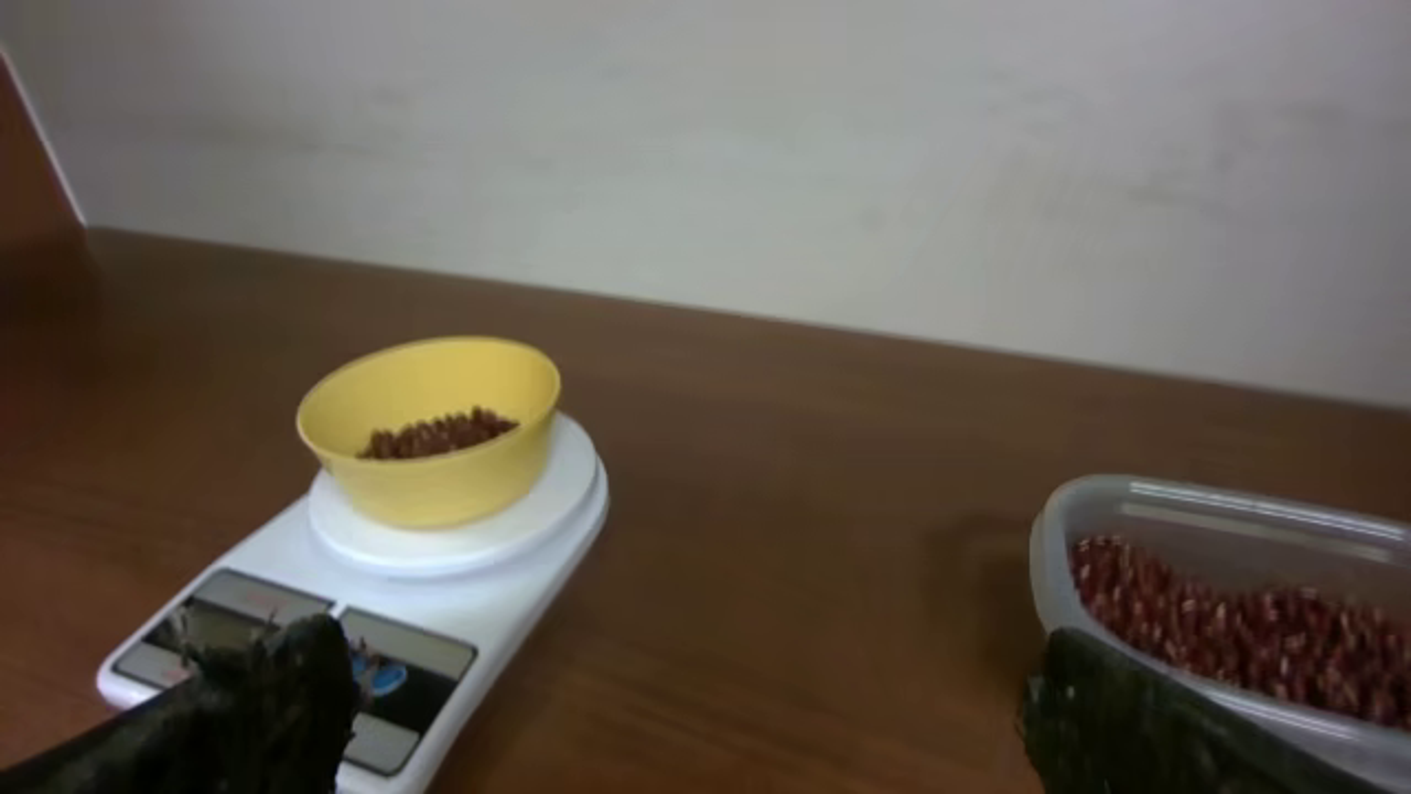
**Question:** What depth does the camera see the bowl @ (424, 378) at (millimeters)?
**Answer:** 390

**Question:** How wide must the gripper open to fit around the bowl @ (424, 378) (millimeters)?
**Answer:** 110

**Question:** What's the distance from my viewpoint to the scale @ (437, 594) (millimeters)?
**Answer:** 310

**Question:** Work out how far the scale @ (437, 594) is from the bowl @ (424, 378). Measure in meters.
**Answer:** 0.130

